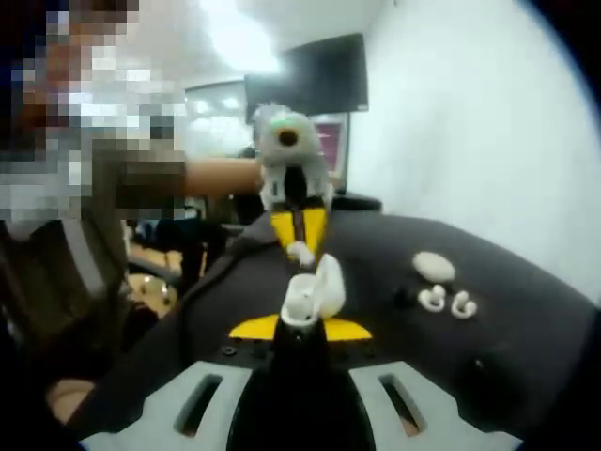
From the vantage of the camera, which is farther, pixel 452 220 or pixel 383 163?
pixel 383 163

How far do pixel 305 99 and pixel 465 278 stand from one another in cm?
80.4

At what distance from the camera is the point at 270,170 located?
0.809ft

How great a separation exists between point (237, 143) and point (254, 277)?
8.277ft

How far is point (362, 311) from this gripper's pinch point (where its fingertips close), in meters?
0.05

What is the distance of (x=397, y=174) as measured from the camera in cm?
105.4

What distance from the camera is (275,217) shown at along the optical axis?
0.649ft

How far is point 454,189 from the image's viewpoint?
595 millimetres

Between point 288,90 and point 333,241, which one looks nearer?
point 333,241

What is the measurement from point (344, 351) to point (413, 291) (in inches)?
5.76

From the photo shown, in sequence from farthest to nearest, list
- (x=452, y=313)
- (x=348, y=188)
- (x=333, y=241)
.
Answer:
(x=348, y=188), (x=333, y=241), (x=452, y=313)

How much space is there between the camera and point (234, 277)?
0.642 ft

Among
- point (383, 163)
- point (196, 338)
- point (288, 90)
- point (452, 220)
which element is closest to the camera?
point (196, 338)

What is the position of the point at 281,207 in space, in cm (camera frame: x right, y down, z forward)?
(-2.2, -2.0, 21.0)

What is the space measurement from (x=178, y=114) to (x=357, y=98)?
269.4 cm

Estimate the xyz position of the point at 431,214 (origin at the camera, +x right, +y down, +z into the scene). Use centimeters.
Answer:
(57.9, -5.0, 75.5)

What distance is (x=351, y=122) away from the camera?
190.4 centimetres

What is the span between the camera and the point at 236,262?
233mm

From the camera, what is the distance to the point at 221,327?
0.12 metres

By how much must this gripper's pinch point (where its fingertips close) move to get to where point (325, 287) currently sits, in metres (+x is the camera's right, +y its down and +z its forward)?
(0.002, -0.021, -0.021)

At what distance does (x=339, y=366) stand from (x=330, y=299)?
0.134 ft

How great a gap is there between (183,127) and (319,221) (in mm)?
2908

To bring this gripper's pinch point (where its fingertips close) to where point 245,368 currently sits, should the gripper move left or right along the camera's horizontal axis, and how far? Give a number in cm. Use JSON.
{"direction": "left", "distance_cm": 3.3}

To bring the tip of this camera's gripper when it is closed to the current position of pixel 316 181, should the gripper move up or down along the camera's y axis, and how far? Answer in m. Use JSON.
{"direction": "up", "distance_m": 0.107}

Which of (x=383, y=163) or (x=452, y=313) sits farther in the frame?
(x=383, y=163)

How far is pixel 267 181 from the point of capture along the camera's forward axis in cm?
23.6

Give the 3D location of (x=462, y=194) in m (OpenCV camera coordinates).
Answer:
(0.588, -0.117, 0.549)
